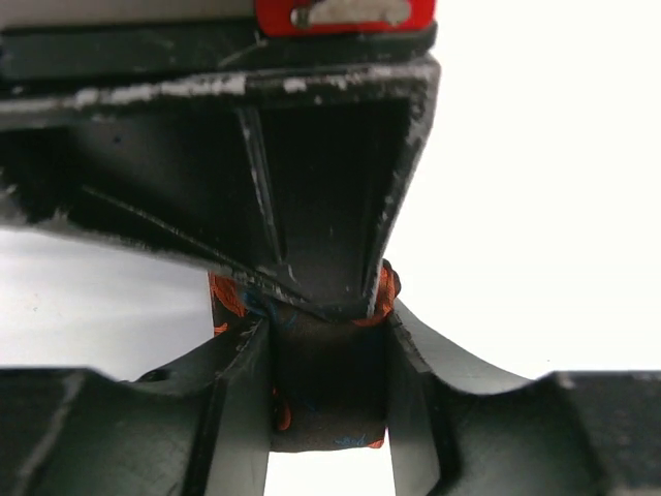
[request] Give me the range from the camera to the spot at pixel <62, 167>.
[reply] 0.066 m
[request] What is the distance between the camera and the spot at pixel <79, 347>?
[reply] 0.146 m
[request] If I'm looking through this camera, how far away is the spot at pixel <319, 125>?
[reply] 0.060 m
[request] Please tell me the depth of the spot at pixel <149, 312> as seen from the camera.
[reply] 0.147 m
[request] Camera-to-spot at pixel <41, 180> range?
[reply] 0.062 m
